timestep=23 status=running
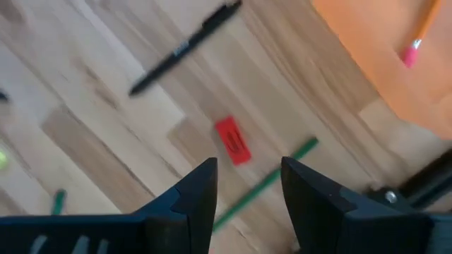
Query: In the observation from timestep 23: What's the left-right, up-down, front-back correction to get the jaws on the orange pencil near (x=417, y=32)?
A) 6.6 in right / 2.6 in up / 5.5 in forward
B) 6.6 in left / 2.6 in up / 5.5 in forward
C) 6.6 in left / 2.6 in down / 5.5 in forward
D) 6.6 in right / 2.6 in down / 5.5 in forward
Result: A
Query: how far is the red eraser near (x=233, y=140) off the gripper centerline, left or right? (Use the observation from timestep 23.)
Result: 0.3 in left.
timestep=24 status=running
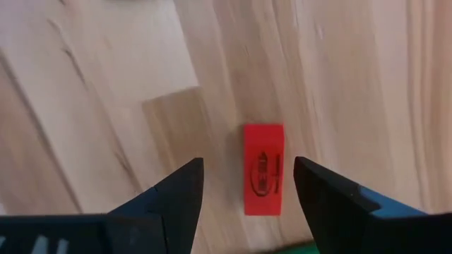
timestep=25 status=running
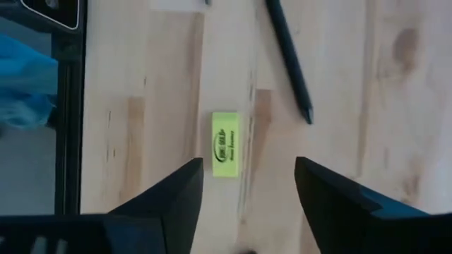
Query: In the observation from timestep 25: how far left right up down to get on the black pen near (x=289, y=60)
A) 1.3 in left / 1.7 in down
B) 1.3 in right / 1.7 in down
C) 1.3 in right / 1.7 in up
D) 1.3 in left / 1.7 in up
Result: C
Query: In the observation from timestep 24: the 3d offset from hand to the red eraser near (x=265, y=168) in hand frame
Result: 0.3 in right / 0.2 in down / 0.3 in forward.
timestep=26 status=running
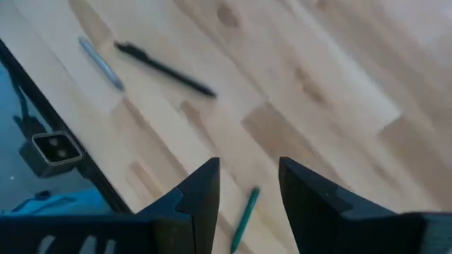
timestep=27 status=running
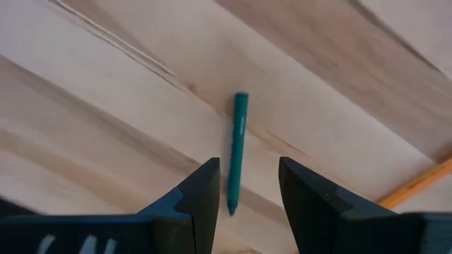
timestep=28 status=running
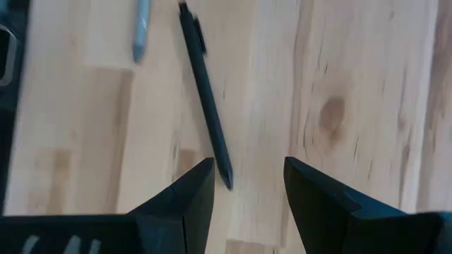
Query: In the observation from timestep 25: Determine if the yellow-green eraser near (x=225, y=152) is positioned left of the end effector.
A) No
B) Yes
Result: B
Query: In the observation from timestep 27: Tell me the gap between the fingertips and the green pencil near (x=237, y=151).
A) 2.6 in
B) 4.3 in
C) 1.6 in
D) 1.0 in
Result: C
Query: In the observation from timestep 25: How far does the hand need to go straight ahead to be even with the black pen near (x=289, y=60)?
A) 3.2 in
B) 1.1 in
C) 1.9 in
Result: A
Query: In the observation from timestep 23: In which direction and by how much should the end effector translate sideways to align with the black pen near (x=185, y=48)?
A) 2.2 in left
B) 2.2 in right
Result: A
